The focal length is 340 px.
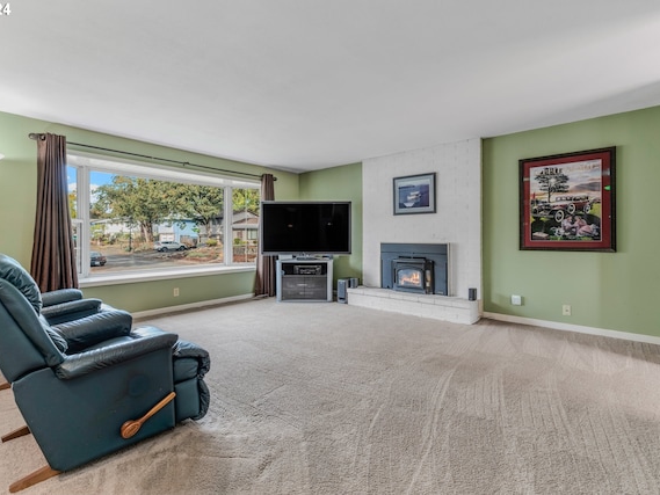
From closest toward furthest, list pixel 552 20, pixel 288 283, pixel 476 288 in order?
pixel 552 20 → pixel 476 288 → pixel 288 283

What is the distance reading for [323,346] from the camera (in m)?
3.36

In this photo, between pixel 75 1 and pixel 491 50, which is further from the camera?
pixel 491 50

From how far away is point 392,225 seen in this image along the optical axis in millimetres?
5271

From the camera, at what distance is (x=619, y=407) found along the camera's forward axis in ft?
7.03

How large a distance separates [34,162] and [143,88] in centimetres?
183

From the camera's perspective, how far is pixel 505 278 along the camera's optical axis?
4293 mm

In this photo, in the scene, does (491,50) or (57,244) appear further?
(57,244)

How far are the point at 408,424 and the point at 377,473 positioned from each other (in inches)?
18.2

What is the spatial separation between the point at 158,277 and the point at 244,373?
2.65 meters

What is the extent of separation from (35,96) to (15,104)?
40 centimetres

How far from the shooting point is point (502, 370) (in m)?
2.75

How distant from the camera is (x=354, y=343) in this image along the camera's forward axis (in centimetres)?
343

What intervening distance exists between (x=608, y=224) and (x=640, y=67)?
160 centimetres

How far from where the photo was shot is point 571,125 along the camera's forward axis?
3792 mm

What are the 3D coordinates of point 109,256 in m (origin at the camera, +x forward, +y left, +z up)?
(4.51, 2.97, -0.12)

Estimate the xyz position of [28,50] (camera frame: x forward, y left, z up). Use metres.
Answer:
(2.30, 2.07, 1.35)

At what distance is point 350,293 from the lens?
5.32 meters

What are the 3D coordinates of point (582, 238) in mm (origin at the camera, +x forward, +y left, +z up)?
(3708, -2789, 102)

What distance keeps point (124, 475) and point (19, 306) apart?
896 millimetres

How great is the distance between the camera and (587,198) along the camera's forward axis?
3683 mm

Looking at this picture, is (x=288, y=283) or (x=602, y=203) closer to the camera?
(x=602, y=203)

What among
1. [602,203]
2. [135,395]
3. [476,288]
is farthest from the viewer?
[476,288]
